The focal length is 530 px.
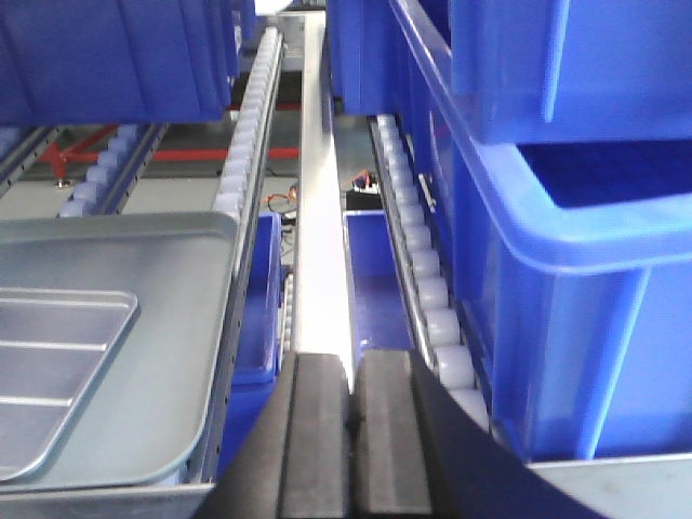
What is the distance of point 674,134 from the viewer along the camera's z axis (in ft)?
0.87

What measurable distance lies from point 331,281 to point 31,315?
0.693ft

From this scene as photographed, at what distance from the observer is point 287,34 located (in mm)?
1050

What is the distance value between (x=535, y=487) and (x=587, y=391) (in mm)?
210

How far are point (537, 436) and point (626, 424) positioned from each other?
0.04 metres

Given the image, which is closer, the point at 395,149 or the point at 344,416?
the point at 344,416

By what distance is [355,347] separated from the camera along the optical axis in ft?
1.19

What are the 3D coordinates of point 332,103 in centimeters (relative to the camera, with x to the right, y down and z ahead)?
(-1.5, -17.1, 66.4)

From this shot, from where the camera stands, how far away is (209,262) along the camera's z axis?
429 millimetres

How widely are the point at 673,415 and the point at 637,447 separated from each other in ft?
0.09

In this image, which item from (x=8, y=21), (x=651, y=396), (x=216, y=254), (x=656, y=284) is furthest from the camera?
(x=8, y=21)

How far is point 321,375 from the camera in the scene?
0.10 meters

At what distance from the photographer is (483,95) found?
24.6cm

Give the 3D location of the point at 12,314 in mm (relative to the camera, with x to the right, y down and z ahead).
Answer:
(-234, 52, 379)

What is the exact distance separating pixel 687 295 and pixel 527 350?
73 millimetres

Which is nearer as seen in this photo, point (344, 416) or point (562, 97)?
point (344, 416)

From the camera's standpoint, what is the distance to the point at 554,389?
255mm

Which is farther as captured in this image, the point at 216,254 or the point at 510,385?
the point at 216,254

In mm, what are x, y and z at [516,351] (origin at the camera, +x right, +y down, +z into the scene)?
(89, 58, 276)

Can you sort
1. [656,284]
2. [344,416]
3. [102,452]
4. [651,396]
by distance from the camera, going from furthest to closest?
[102,452] → [651,396] → [656,284] → [344,416]

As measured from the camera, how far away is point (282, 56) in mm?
1009

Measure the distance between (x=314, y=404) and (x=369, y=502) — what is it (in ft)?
0.07

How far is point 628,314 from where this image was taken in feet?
0.73
